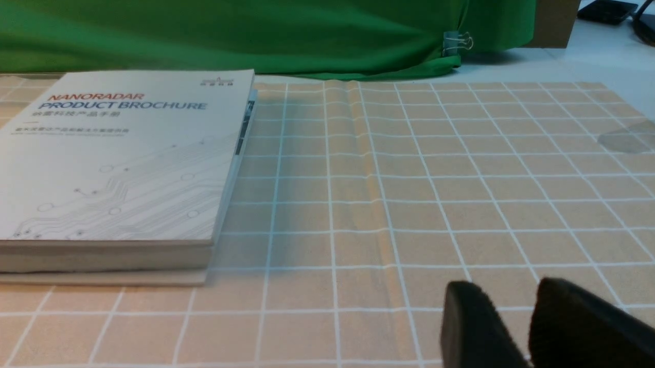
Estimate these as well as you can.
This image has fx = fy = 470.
Measured in 3D, the distance from point (505, 71) to point (197, 165) is 37.8 centimeters.
Of point (250, 75) and point (429, 260), the lower depth value goes to point (429, 260).
Taking point (180, 267) as the reference, point (505, 71) is farther away by 25.2 centimeters.
From the camera's viewpoint, the farther of point (272, 67) and point (197, 165) is point (272, 67).
